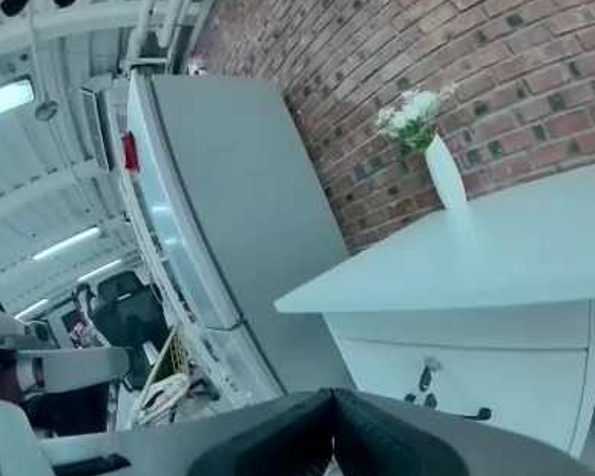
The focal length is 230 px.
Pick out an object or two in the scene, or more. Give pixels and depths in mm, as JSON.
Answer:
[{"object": "drawer handles", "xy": [483, 413], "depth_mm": 157}]

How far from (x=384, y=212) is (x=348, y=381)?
643mm

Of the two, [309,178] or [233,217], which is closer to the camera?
[233,217]

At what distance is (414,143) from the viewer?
554 millimetres

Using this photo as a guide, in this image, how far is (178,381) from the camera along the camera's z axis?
93.0cm

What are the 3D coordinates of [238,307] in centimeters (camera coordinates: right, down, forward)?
(-16.5, 18.6, 61.2)

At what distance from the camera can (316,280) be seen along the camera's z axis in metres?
0.365

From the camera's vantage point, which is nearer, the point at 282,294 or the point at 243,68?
the point at 282,294

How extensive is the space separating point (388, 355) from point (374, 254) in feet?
0.594

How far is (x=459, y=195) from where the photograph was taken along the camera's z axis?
533 millimetres

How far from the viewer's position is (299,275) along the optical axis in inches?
29.42

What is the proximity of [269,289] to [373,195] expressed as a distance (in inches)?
19.66

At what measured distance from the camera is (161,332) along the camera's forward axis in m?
1.545

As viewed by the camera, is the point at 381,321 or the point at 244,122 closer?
the point at 381,321

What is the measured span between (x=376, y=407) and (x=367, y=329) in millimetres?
198

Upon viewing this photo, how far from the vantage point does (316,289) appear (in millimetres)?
305

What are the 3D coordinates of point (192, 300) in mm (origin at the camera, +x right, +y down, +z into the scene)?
(-394, 219, 818)

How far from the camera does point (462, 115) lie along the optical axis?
0.521 metres
